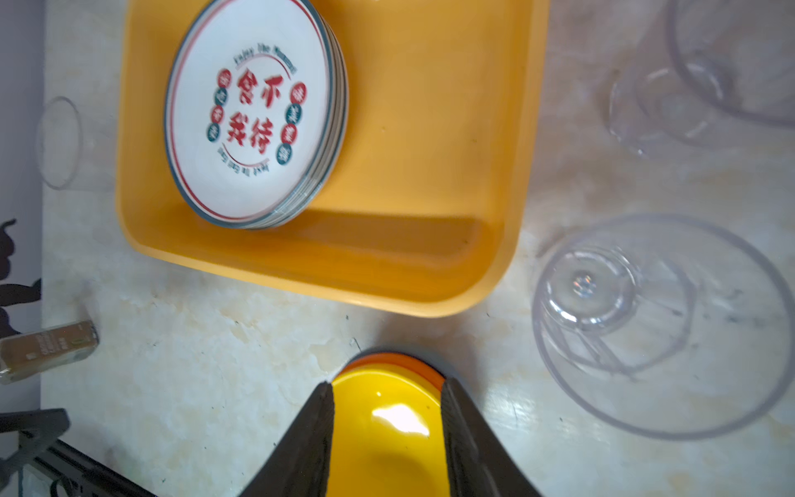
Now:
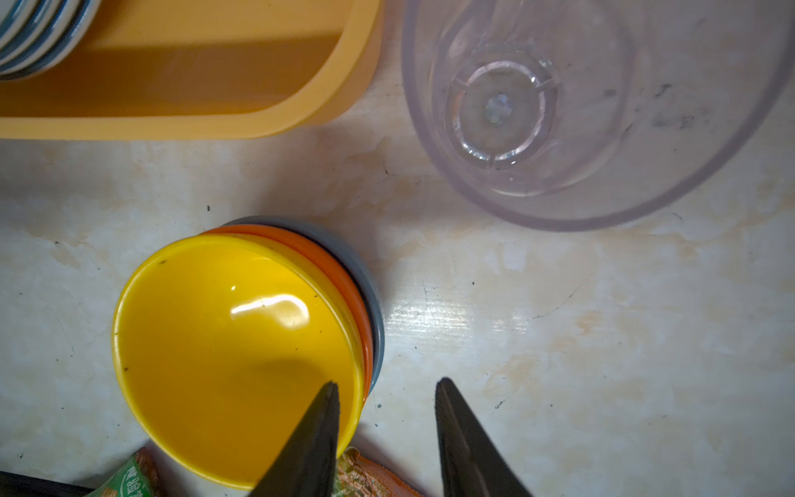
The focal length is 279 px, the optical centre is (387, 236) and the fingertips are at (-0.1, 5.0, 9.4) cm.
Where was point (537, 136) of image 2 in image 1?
[618, 311]
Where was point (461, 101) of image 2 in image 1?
[552, 274]
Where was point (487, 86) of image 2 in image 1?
[574, 265]
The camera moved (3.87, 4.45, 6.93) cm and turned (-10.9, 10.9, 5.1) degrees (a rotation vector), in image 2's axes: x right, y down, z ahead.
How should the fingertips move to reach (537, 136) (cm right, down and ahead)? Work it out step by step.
Match in image 1: (618, 311)
Lens distortion: small, but non-square pixels can throw off triangulation
Estimated depth ≈ 14.7 cm
Right of the camera ≈ 8.0 cm
Down from the camera ≈ -5.0 cm
From the fingertips = (right, down, depth) − fingertips = (8.0, -5.0, 14.7) − (-0.1, 5.0, 9.4) = (8.1, -10.0, 5.3) cm
Between the fingers? no
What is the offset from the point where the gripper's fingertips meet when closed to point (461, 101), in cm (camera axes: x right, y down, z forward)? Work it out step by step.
Match in image 1: (552, 274)
Lens distortion: small, but non-square pixels can throw off triangulation
Estimated depth ≈ 15.0 cm
Right of the camera ≈ 4.0 cm
Down from the camera ≈ -6.8 cm
From the fingertips = (right, down, depth) − fingertips = (4.0, -6.8, 15.0) − (-0.1, 5.0, 9.4) = (4.1, -11.8, 5.6) cm
Between the fingers? no
